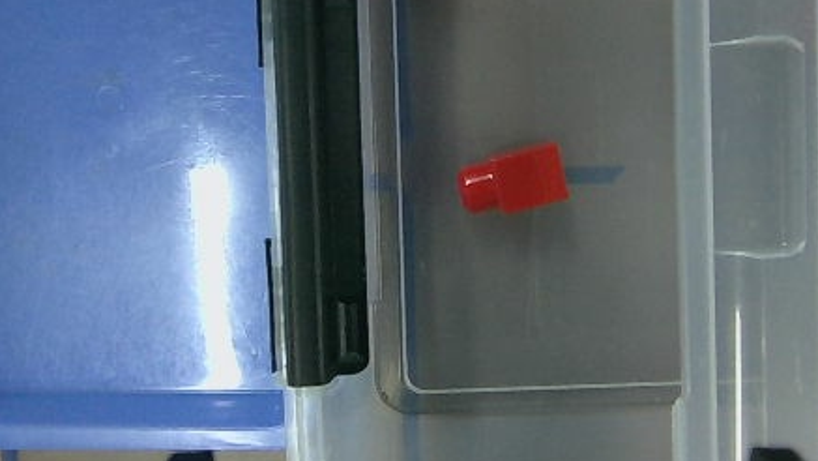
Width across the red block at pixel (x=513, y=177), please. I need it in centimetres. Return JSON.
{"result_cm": 3.4}
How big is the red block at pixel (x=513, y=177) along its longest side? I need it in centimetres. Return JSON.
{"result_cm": 5.8}
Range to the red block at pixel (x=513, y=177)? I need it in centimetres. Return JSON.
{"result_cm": 46.9}
